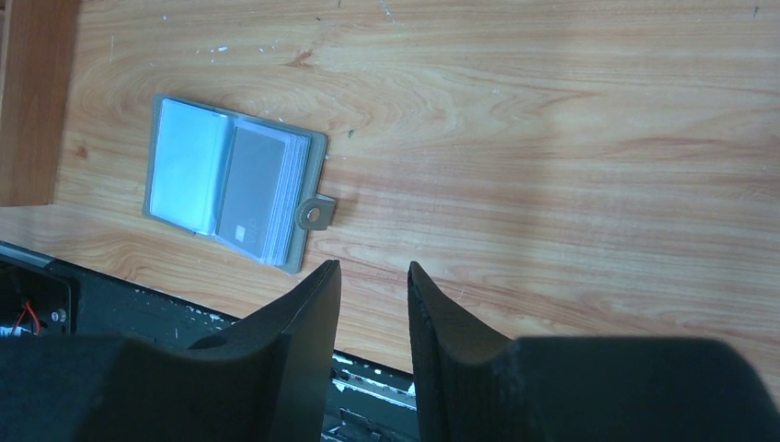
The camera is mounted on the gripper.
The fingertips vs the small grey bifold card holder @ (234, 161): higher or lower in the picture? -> In the picture, the fingertips appear lower than the small grey bifold card holder @ (234, 161).
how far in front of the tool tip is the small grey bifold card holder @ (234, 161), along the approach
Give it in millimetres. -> About 140 mm along the axis.
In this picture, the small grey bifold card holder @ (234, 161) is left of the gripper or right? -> left
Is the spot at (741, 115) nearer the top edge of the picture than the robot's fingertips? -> Yes.
